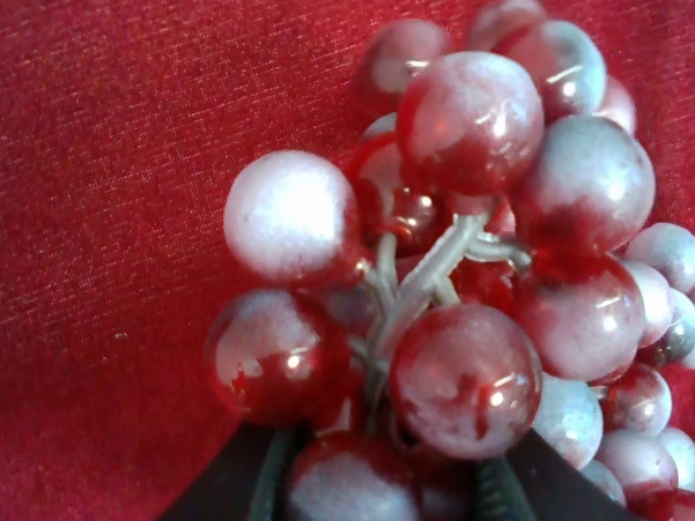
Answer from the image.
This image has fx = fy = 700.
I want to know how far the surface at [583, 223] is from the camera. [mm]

90 mm

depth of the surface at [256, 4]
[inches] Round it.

7 in

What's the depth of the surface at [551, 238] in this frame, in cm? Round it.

9 cm

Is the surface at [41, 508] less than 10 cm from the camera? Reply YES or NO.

NO

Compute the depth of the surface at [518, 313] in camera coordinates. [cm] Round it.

10 cm

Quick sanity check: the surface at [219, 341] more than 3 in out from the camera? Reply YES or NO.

YES

